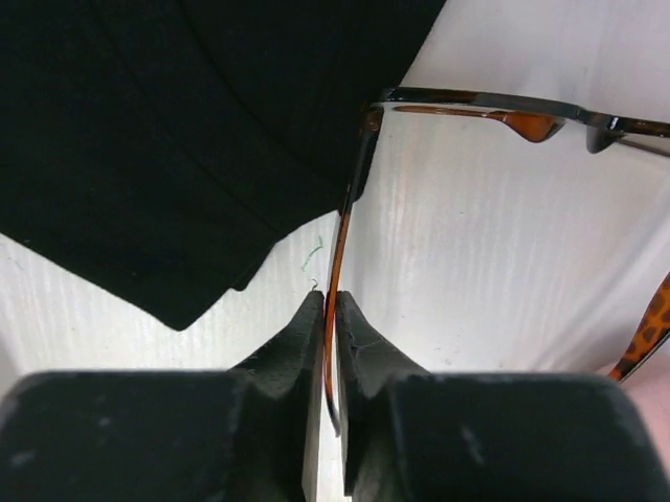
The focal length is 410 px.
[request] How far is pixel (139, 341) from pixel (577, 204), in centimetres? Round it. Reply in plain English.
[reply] Straight-line distance, pixel (139, 341) to pixel (577, 204): 20 centimetres.
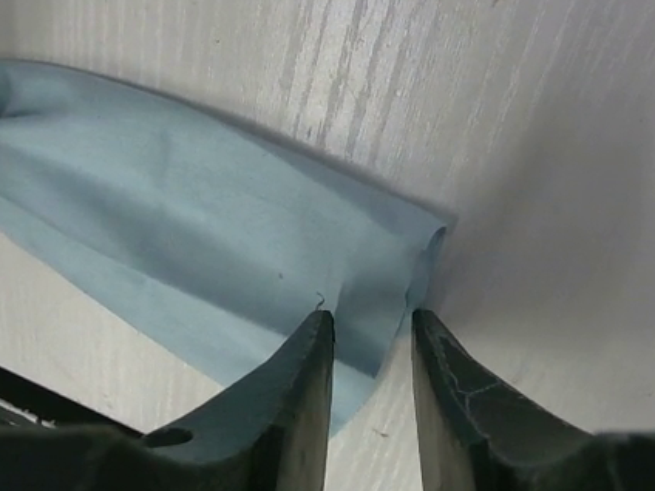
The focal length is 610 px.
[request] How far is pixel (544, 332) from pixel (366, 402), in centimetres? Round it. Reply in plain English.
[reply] Straight-line distance, pixel (544, 332) to pixel (366, 402): 5 centimetres.
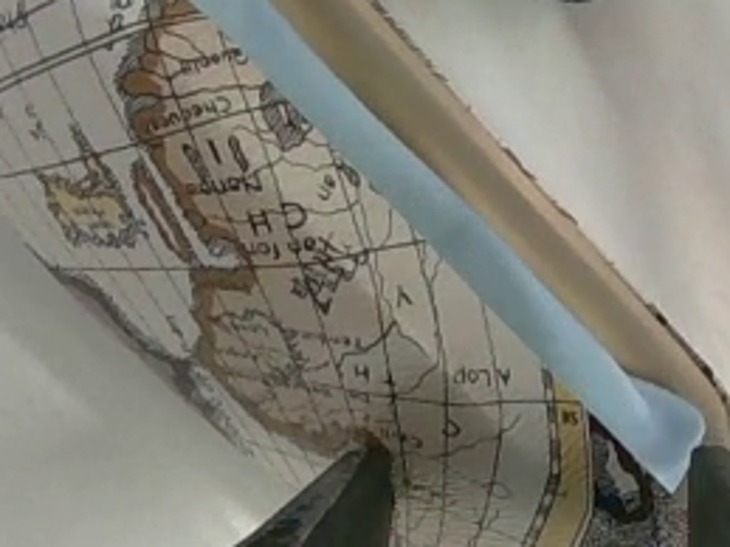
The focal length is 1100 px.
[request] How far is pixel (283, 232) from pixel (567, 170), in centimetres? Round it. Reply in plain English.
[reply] Straight-line distance, pixel (283, 232) to pixel (567, 170): 11 centimetres.
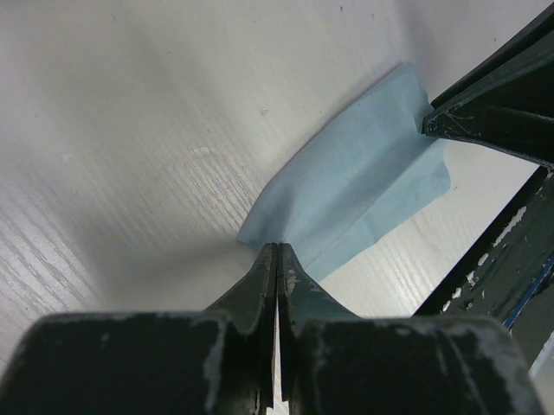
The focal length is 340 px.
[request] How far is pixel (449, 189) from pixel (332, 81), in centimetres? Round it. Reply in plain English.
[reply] Straight-line distance, pixel (449, 189) to pixel (332, 81): 11 centimetres.
